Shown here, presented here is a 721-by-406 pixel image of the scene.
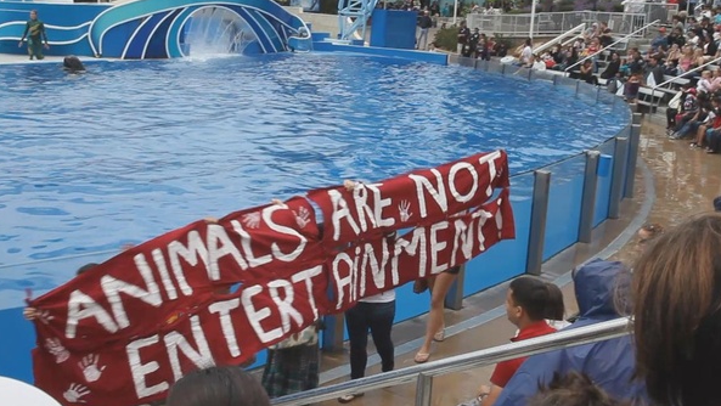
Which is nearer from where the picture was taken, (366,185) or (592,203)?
(366,185)

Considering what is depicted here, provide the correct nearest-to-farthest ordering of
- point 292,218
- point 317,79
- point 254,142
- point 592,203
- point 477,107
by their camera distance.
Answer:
1. point 292,218
2. point 592,203
3. point 254,142
4. point 477,107
5. point 317,79

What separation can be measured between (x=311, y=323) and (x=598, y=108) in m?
15.7

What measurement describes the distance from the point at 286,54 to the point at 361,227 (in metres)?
30.7

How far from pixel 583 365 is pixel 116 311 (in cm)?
262

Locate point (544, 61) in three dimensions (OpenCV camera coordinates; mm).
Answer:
(6410, -4949, 30705)

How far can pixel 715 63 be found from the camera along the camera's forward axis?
75.4 ft

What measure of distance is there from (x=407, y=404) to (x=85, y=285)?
7.61ft

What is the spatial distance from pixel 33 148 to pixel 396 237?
9851 mm

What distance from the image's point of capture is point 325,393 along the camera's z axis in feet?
12.1

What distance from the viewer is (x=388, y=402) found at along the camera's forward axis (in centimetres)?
579

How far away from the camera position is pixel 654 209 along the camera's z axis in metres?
12.0

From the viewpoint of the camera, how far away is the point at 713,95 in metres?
18.3

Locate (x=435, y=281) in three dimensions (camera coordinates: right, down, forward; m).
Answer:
(0.59, 0.62, 6.90)

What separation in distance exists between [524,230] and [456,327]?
161 centimetres

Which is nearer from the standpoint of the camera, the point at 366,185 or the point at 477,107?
the point at 366,185

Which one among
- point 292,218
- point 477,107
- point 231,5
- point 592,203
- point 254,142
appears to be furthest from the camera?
point 231,5

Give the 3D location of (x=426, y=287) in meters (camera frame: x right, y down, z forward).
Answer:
(0.52, 0.68, 7.01)

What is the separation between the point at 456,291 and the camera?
771 cm

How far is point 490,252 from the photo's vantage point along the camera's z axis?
8.09 metres

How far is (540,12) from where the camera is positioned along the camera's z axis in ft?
140

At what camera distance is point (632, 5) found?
3399 centimetres

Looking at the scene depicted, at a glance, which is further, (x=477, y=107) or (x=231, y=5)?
(x=231, y=5)
